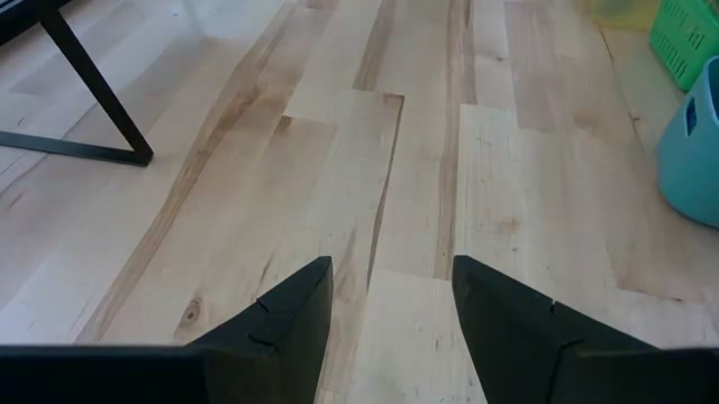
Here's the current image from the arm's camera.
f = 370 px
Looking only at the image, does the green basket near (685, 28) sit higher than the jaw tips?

Yes.

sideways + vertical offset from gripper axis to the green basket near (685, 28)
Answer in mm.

252 millimeters to the right, 90 millimeters up.

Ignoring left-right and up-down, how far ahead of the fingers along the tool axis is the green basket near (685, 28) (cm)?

23 centimeters.

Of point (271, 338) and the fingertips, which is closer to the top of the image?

The fingertips.

